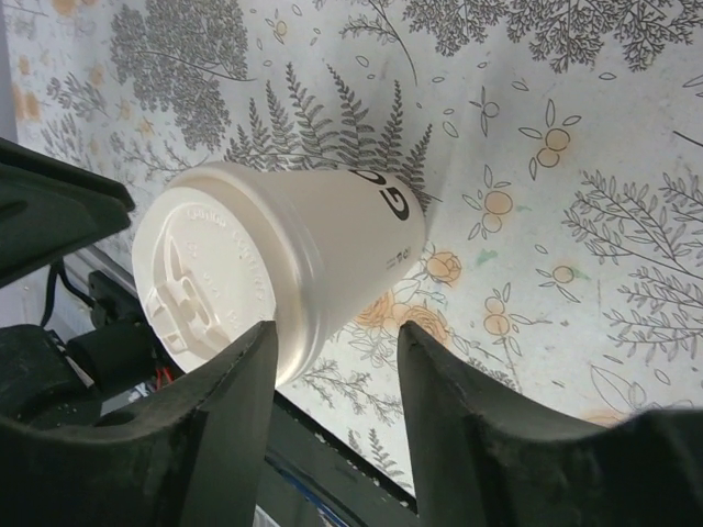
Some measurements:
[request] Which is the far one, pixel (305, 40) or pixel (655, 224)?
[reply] pixel (305, 40)
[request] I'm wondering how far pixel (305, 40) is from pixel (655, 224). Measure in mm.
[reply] 194
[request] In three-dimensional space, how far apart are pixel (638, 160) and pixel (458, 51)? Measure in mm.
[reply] 89
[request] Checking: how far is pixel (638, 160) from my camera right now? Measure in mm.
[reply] 186
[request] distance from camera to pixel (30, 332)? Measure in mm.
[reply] 361
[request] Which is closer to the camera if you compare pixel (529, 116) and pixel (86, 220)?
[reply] pixel (86, 220)
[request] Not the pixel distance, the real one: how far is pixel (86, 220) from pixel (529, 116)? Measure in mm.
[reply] 185
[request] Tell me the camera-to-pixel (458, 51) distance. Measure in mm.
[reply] 215
